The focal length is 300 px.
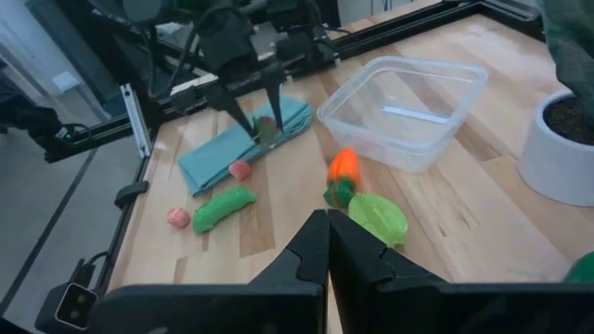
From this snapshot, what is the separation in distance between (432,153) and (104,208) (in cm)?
213.1

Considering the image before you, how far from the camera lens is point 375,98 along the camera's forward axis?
1.580 ft

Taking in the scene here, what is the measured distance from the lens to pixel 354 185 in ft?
1.193

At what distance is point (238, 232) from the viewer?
39.2 centimetres

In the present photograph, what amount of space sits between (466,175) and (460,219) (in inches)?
2.51

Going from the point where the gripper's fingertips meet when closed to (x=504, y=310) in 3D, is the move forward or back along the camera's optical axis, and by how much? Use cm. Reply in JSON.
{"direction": "back", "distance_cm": 7.4}

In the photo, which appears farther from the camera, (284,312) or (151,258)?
(151,258)

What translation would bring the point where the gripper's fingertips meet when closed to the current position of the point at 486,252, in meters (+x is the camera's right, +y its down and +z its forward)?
(0.171, 0.063, 0.180)

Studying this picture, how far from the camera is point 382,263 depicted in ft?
0.217

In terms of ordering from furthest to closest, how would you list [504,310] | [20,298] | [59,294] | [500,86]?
[20,298] → [500,86] → [59,294] → [504,310]

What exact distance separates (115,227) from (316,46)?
499 mm

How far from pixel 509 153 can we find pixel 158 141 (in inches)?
23.81

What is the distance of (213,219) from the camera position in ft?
1.317

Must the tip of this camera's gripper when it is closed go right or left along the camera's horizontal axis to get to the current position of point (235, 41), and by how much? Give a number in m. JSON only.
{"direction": "left", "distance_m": 0.078}

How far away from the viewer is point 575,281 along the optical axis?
0.229m

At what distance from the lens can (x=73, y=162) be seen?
8.119 feet

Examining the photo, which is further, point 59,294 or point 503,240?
point 59,294

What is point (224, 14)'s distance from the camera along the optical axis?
34.1 centimetres

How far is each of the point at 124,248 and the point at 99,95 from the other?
169.3cm

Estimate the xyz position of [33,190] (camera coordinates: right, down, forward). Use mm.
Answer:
(-2062, 171, 2327)

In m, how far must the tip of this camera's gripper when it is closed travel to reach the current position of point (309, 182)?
0.312

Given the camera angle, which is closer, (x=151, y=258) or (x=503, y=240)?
(x=503, y=240)

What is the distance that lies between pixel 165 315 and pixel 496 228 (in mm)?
344

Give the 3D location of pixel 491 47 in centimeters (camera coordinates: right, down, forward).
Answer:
(33.8, -21.3, 52.6)

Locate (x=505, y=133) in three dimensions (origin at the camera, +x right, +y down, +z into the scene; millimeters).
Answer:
(265, -46, 384)

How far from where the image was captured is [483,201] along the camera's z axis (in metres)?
0.326

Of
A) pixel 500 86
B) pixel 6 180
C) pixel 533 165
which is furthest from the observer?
pixel 6 180
